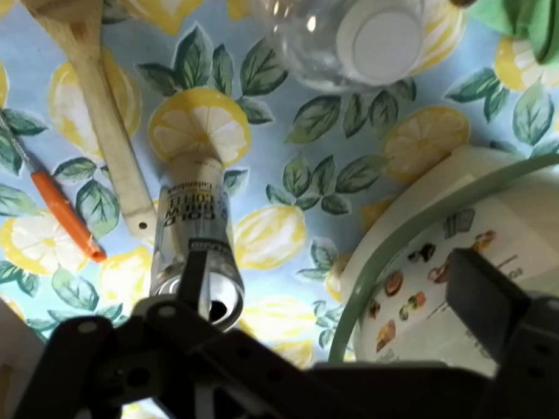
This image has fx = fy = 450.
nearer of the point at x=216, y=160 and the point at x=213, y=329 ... the point at x=213, y=329
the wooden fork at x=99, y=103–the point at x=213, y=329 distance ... 11 in
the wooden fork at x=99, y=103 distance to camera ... 13 in
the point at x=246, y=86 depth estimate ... 14 in
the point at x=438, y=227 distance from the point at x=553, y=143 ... 7 in
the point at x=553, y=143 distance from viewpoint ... 17 in
